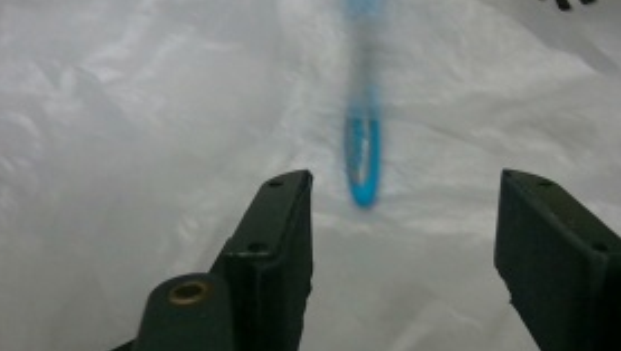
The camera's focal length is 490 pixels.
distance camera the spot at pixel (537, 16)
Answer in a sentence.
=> It's about 20.2 cm away.
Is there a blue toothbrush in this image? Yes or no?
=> yes
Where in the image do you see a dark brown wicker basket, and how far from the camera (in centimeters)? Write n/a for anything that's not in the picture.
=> n/a
